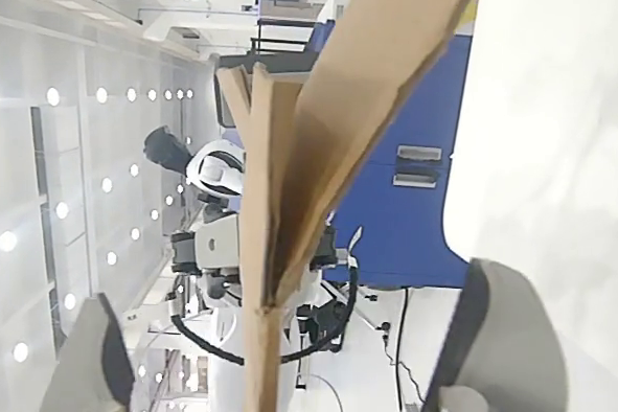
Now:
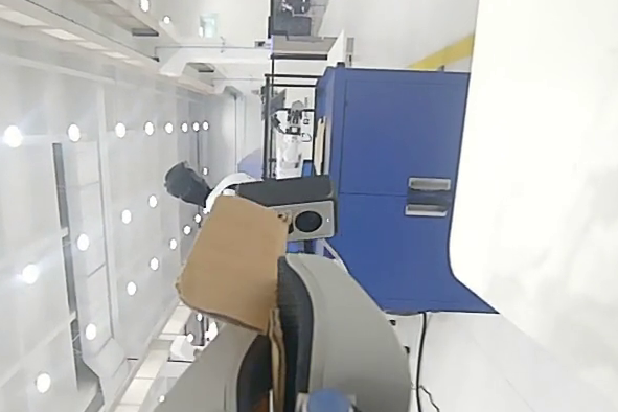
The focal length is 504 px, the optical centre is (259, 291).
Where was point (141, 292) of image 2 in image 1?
[122, 262]
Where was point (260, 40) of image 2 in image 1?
[248, 5]
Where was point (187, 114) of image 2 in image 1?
[171, 81]
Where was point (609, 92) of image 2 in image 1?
out of view
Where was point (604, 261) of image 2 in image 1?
out of view
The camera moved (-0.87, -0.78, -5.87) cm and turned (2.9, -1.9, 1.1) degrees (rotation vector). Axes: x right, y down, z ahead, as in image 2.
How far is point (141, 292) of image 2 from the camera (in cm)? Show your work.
Match in image 1: (122, 262)
Lens distortion: small
Corrected for the turn = (122, 262) rotated by (-2.9, 1.9, -1.1) degrees = (140, 290)
Disparity in y = 290 - 292 = -2 px, too small to triangulate
Depth by eye: about 804.9 cm
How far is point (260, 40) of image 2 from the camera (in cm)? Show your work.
Match in image 1: (248, 5)
Lens distortion: small
Corrected for the turn = (248, 5) rotated by (-2.9, 1.9, -1.1) degrees = (260, 38)
Disparity in y = 38 - 40 = -2 px, too small to triangulate
Depth by eye: about 742.4 cm
